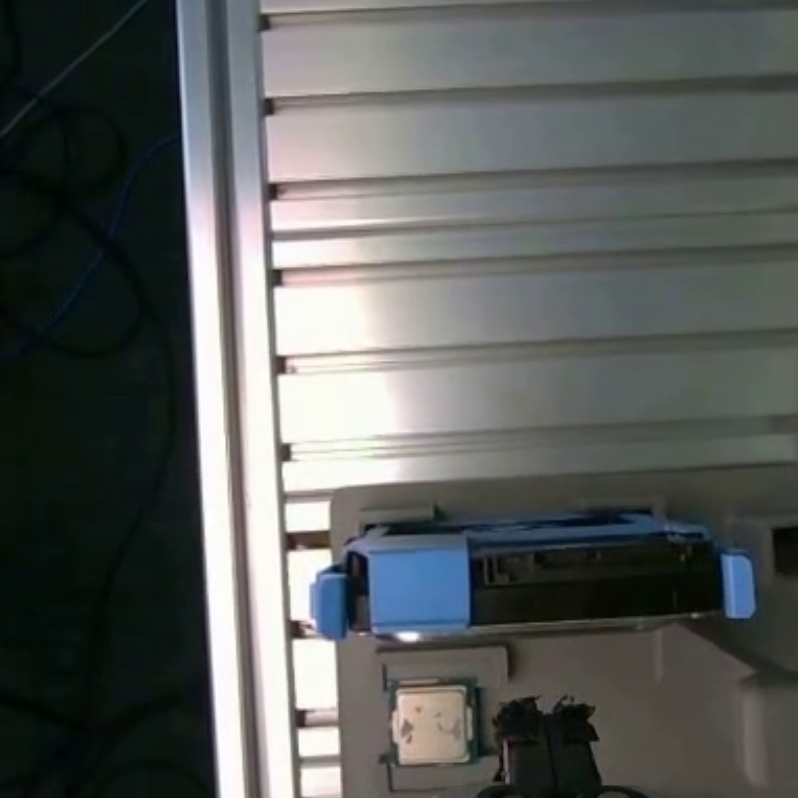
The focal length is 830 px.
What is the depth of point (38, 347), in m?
1.154
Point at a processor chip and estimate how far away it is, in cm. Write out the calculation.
Position in the image: (433, 715)
Edges: (391, 725), (472, 722)
Span in the image = √((472 - 391)² + (725 - 722)²) = 81 px
Real span ≈ 3.4 cm
Depth = focal length · real span / span in the image = 830 · 3.4 / 81 = 34.8 cm
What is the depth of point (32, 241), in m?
1.159
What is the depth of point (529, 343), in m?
0.374
